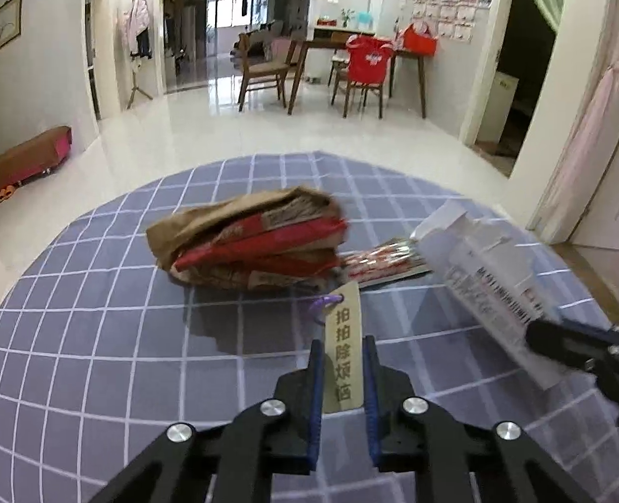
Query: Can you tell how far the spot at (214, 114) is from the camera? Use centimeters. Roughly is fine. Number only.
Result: 266
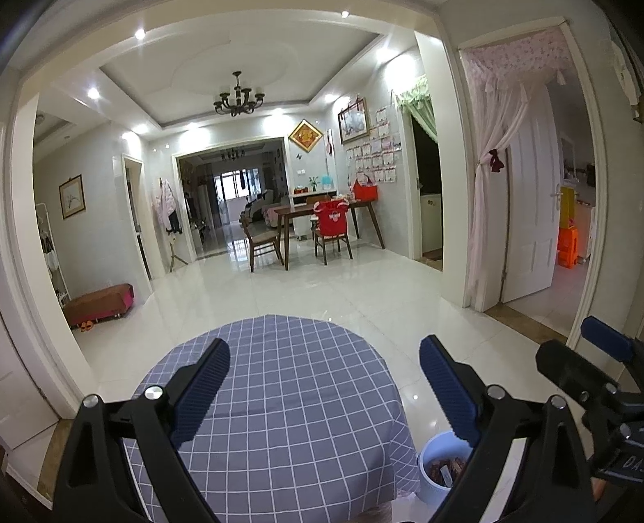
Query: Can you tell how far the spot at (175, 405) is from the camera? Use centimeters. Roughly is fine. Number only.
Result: 7
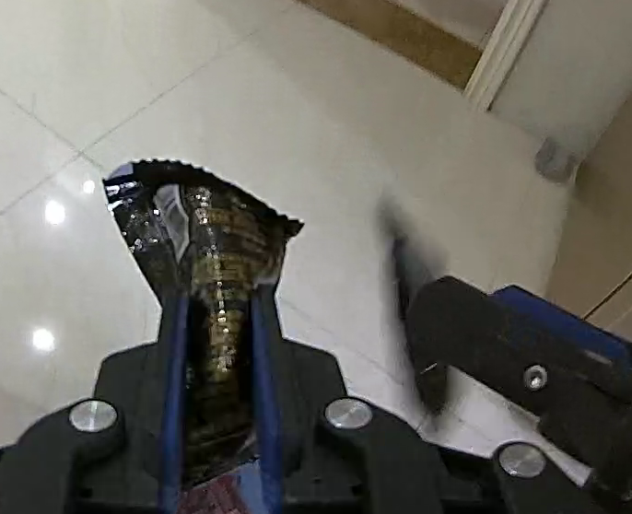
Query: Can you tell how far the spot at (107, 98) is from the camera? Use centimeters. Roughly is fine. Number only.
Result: 113
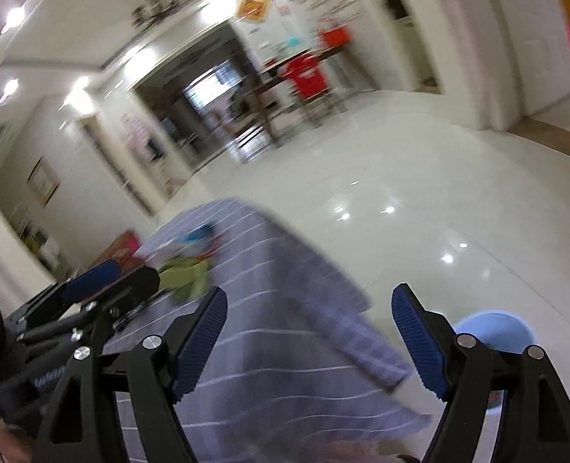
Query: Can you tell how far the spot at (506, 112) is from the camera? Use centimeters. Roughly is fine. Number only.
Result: 108
